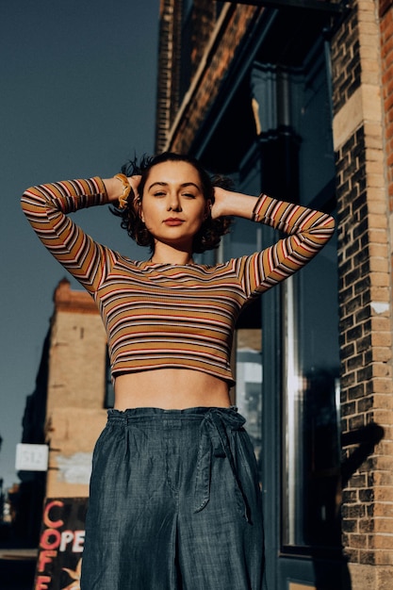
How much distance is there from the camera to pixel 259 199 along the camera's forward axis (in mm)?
2682

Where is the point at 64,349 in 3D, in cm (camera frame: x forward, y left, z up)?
(2762, 491, -202)

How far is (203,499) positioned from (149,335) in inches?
20.1

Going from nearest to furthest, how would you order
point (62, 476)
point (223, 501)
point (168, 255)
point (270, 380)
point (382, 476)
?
point (223, 501)
point (168, 255)
point (382, 476)
point (270, 380)
point (62, 476)

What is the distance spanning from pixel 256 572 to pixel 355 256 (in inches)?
121

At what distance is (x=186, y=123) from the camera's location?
385 inches

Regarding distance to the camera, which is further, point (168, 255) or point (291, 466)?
point (291, 466)

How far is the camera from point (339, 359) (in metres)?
5.26

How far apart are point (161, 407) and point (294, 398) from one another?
4253 mm

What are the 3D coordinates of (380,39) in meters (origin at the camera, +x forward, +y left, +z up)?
(5.11, -1.27, 1.76)

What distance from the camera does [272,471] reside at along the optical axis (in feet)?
21.0

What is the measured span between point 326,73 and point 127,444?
5.09 meters

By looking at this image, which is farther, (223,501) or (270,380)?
(270,380)

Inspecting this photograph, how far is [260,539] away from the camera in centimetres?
207

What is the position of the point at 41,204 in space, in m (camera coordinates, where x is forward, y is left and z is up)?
(2.40, 0.50, 0.29)

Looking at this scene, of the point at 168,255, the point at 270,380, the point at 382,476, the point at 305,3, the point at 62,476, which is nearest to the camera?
the point at 168,255

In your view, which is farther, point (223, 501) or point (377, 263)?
point (377, 263)

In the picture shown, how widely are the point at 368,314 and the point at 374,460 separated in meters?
0.88

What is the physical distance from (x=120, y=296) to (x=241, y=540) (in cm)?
82

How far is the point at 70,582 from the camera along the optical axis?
5.60 m

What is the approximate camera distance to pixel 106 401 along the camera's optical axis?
26297 millimetres

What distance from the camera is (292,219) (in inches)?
104

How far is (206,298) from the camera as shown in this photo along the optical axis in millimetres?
2330
